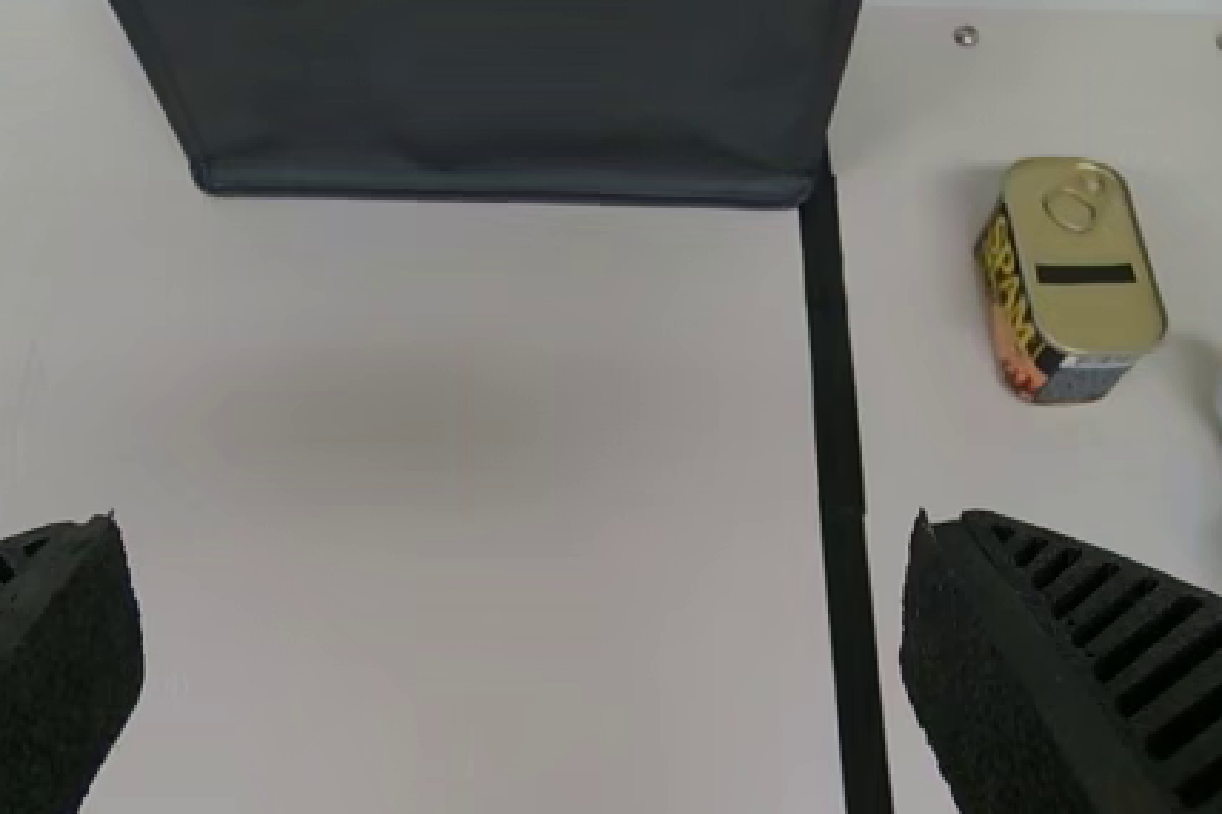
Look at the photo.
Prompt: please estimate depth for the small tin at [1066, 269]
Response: About 47.0 cm from the camera.

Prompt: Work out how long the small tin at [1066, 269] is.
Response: It's 10.9 cm long.

